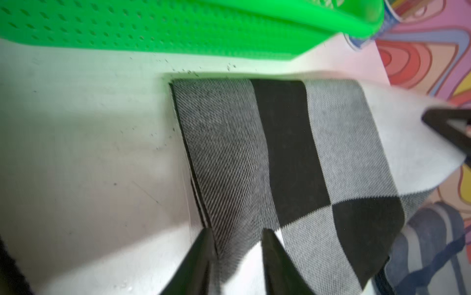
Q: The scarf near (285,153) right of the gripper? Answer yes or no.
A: yes
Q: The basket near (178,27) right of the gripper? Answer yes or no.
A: no
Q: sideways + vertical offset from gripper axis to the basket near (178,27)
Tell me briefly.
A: It's 4.3 centimetres to the left and 10.6 centimetres up.
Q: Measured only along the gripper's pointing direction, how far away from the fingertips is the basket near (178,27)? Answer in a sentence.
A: In the pointing direction, the distance still to close between the jaws and the basket near (178,27) is 8.3 centimetres.
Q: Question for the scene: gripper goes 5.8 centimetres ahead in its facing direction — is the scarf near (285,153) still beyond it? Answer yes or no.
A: yes
